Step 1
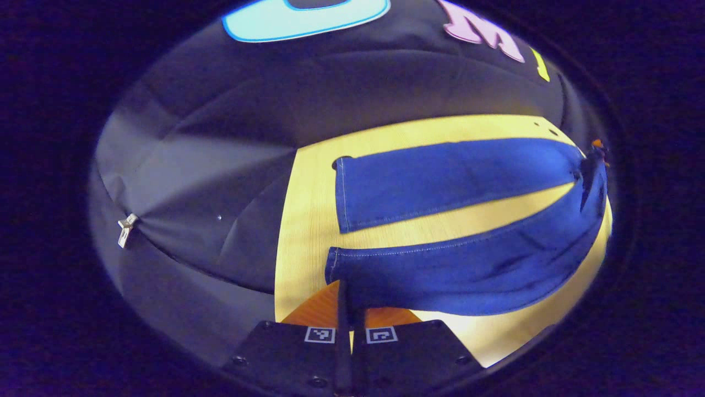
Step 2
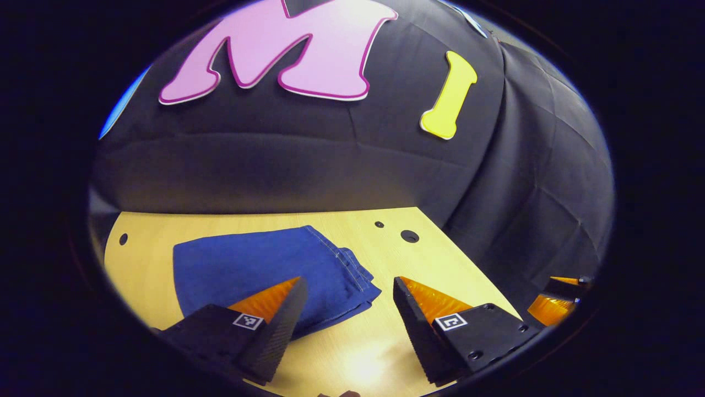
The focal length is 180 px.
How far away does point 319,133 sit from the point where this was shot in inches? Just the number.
13.7

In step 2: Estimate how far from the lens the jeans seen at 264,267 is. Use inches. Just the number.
12.4

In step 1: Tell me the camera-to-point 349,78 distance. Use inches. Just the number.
10.5

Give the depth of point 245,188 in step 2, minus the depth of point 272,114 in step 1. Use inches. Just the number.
2.4

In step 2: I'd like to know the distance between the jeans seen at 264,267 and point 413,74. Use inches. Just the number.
23.4

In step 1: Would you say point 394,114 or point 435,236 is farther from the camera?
point 394,114

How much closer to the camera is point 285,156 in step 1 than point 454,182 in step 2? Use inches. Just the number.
7.3

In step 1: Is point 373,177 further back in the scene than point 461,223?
yes

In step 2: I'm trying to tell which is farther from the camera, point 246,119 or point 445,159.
point 445,159

